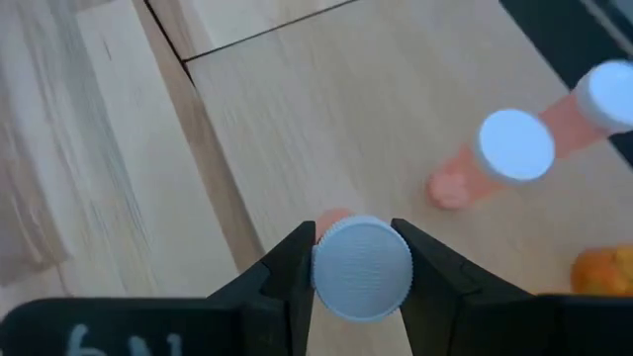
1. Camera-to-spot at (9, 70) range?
Close to 23.4 centimeters.
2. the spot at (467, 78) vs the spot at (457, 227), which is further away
The farther one is the spot at (467, 78).
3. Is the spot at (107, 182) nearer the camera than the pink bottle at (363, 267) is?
No
